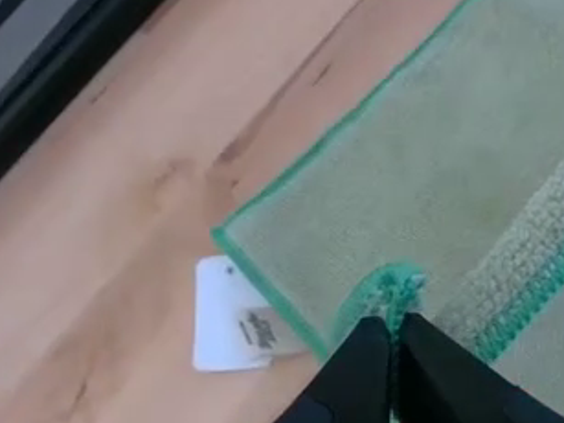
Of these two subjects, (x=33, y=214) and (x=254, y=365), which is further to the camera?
(x=33, y=214)

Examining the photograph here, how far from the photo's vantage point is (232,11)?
1.009 feet

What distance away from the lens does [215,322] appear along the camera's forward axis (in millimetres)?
255

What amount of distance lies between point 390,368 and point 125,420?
0.666ft

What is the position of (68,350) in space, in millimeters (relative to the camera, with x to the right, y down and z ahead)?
(-96, 63, 276)

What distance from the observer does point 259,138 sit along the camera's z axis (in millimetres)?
278

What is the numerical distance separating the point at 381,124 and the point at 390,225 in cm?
4.7

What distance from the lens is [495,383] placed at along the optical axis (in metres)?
0.07

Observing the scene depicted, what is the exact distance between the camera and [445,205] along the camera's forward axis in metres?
0.24

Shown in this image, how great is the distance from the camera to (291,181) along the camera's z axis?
0.26 m

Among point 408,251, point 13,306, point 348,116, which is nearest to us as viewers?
point 408,251

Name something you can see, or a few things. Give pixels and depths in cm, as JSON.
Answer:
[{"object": "white tag", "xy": [232, 317], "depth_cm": 25.3}]

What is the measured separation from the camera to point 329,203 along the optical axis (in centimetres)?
25.2

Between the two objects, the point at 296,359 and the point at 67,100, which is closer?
the point at 296,359

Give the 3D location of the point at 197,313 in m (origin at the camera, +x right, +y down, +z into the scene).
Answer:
(-0.036, 0.044, 0.259)

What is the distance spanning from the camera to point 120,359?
26.5 cm

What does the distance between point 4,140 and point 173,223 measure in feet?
0.35

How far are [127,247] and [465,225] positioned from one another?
0.505 ft
